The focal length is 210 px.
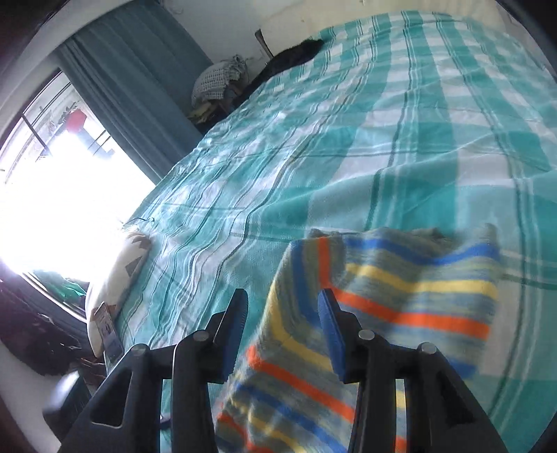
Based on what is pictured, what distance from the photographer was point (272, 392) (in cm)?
15.3

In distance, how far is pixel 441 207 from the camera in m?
0.167

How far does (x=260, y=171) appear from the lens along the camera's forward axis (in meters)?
0.413

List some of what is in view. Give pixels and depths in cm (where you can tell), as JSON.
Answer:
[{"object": "patterned pillow", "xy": [118, 278], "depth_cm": 43.8}, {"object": "bright window", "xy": [52, 192]}, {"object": "garment", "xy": [400, 307], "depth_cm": 15.1}]

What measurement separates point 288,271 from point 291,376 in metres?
0.097

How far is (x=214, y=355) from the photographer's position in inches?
2.73

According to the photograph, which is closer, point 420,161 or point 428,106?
point 420,161

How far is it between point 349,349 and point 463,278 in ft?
0.454

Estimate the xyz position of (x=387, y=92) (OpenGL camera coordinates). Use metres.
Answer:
(0.265, 0.366, -0.399)

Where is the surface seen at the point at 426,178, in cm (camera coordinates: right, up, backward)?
(15.5, 6.4, -18.4)

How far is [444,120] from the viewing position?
0.782ft

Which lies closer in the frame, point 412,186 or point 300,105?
point 412,186

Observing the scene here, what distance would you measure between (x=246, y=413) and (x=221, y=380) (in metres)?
0.149

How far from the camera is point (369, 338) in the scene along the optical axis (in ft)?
0.236

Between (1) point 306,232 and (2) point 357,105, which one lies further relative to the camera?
(2) point 357,105

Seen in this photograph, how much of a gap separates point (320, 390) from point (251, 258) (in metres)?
0.183

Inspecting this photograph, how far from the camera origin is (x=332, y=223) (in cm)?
23.6

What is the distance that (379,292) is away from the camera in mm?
167
